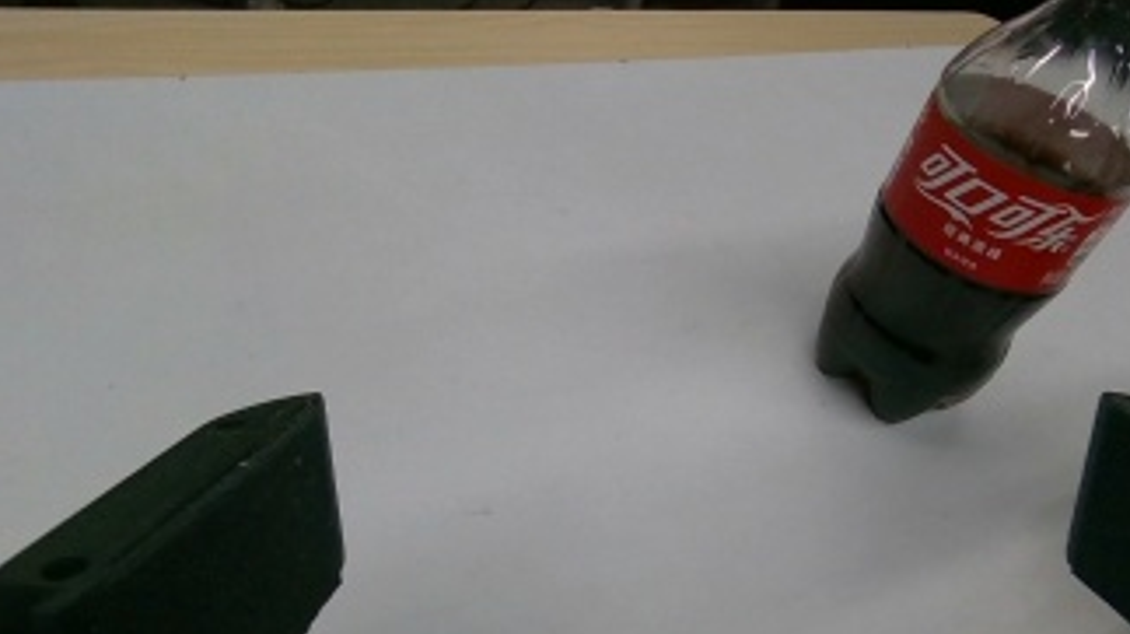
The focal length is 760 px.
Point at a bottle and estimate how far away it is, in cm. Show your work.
Location: (1033, 152)
Edge pixels: (922, 114), (1088, 247)
Size in pixels = √((1088 - 922)² + (247 - 114)²) = 213 px
Physical size ≈ 5.8 cm
Distance from the camera = focal length × physical size / size in pixels = 760 × 5.8 / 213 = 20.7 cm
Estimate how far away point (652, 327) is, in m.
0.27
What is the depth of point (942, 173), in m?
0.20
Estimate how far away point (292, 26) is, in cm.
37.1
